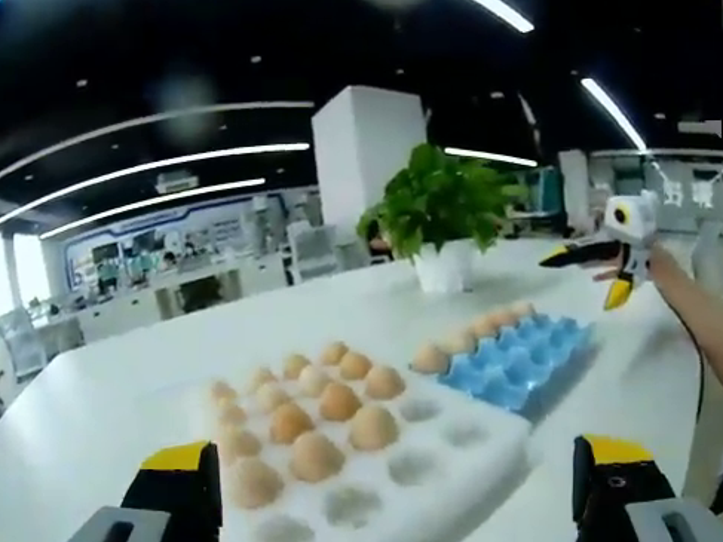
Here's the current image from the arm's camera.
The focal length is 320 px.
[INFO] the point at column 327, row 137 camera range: 148.7 in.
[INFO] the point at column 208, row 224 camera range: 219.1 in.
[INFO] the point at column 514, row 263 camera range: 39.0 in.
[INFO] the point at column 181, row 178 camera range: 202.8 in.
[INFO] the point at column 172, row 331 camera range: 30.1 in.
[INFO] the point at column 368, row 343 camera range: 20.0 in.
